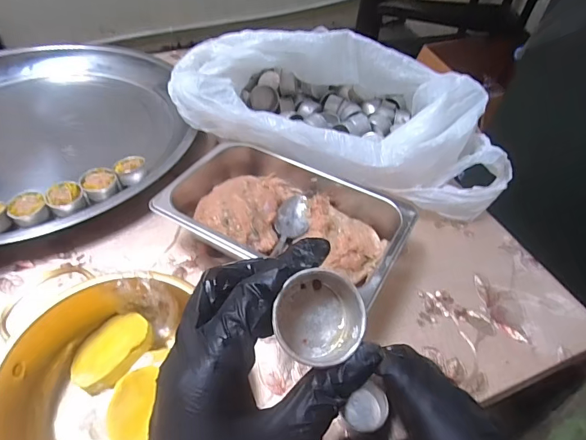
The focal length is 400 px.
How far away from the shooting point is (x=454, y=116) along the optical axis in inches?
19.45

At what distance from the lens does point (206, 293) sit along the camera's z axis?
0.633 feet

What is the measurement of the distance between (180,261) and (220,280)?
0.936ft

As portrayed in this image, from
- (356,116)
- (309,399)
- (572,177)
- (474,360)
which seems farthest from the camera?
(572,177)

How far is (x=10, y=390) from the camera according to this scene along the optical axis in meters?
0.31

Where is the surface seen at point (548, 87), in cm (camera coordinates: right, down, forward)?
(79.4, -41.2, 123.4)

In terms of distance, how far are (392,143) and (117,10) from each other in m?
2.34

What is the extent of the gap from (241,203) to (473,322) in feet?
0.91

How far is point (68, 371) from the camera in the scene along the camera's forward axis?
1.186ft

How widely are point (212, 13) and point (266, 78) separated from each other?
1853mm

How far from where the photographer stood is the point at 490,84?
1.64m

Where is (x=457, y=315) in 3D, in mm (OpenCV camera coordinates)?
(177, 103, 427)

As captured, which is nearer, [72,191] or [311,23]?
[72,191]

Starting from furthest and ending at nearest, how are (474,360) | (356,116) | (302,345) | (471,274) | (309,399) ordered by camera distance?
(356,116) > (471,274) > (474,360) > (302,345) > (309,399)

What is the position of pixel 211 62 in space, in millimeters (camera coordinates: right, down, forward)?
(-111, -215, 541)

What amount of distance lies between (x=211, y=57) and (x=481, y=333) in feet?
1.58

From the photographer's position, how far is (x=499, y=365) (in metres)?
0.39

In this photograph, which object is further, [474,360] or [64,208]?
[64,208]

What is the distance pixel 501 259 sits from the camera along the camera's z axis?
477mm

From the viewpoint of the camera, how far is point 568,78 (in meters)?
1.17

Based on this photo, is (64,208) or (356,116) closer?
(64,208)

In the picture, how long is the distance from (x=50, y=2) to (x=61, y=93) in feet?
6.47

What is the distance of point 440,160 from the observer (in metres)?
0.49
